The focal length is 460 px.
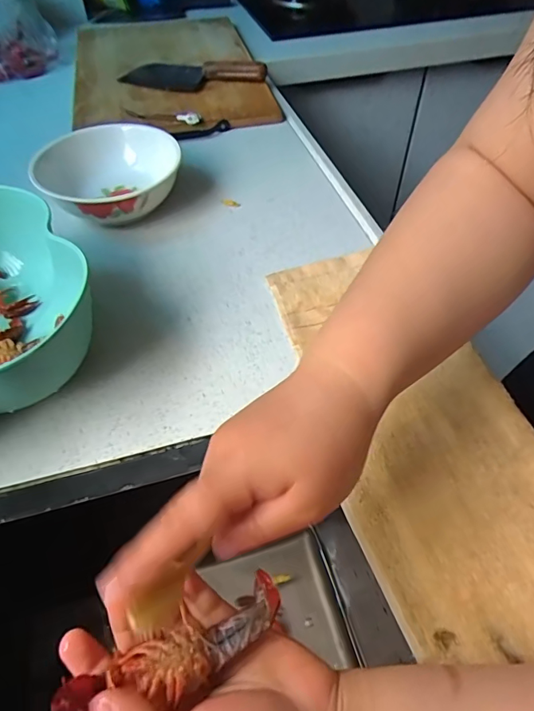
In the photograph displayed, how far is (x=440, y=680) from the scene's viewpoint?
0.704 feet

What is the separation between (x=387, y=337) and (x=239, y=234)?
0.335 metres

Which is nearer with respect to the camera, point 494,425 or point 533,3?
point 494,425

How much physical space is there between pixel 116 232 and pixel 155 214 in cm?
5.0

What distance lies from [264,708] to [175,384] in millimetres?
245

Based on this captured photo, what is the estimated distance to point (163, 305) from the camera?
17.75 inches

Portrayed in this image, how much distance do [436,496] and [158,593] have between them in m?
0.215

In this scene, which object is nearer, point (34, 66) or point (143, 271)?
point (143, 271)

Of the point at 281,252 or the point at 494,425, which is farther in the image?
the point at 281,252

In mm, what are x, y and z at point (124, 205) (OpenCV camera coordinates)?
(-150, -158, 485)

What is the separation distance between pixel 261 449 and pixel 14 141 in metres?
1.011

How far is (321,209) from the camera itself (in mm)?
550

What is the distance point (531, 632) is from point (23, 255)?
1.629ft

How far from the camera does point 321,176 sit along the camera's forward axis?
23.46 inches

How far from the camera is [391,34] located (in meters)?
0.918

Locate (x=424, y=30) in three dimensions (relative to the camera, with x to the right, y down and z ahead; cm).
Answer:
(32.2, -66.6, 94.0)

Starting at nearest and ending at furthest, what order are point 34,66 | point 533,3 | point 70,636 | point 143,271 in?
point 70,636
point 143,271
point 34,66
point 533,3

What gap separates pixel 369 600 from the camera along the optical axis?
0.433 metres

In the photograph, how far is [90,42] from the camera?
0.860m

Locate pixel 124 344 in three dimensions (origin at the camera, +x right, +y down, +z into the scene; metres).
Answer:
(-0.129, -0.010, 0.416)

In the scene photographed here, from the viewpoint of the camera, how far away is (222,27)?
38.75 inches

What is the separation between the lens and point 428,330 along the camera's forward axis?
0.239 metres

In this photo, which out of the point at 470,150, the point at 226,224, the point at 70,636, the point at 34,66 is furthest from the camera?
the point at 34,66
